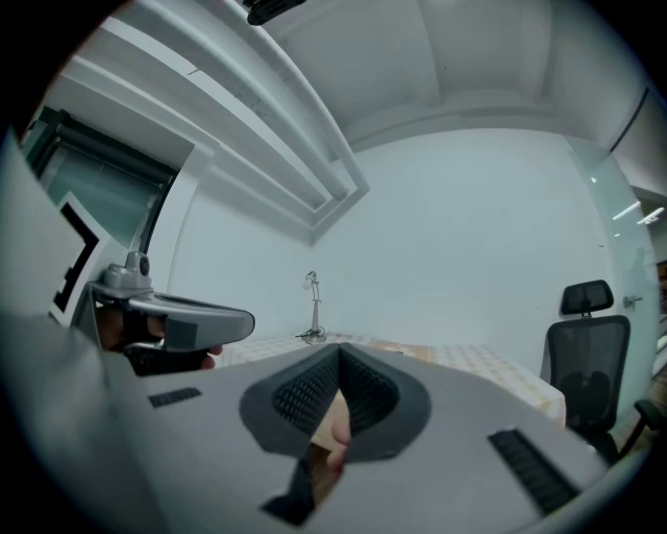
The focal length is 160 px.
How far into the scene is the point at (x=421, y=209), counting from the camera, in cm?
In camera coordinates, the point at (x=421, y=209) has a depth of 95.7 cm.
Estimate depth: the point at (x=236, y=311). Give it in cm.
The distance between the lens and the point at (x=236, y=311) is 12.4 cm.
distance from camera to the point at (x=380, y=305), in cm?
The camera sees the point at (x=380, y=305) at a depth of 96.0 cm.
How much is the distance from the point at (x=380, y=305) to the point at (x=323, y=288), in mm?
The estimated distance from the point at (x=323, y=288) to the point at (x=380, y=305) is 454 mm.
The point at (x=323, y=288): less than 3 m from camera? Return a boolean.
True
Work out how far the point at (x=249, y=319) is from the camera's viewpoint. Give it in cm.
The distance between the lens and the point at (x=249, y=319) is 13.5 cm.
